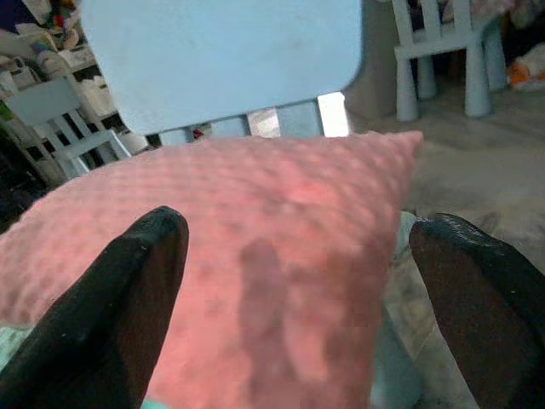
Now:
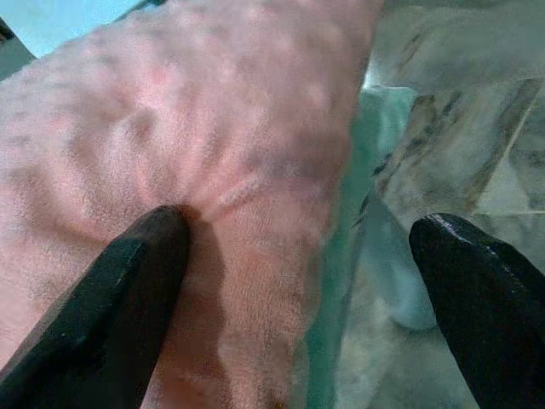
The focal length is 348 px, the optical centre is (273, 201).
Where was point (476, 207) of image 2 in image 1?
hidden
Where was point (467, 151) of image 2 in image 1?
hidden
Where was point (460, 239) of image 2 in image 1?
on the gripper
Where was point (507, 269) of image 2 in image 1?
on the gripper
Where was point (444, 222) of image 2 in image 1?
on the gripper
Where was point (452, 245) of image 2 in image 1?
on the gripper
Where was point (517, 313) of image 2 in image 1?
on the gripper
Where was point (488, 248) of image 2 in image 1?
on the gripper
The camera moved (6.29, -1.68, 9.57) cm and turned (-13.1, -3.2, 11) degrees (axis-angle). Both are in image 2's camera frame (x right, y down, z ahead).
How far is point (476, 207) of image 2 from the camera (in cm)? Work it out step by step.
Same point in image 1: hidden, so can't triangulate
Estimated depth ≈ 55.5 cm
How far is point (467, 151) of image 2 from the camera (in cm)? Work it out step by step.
Same point in image 1: hidden, so can't triangulate
Estimated depth ≈ 62.9 cm
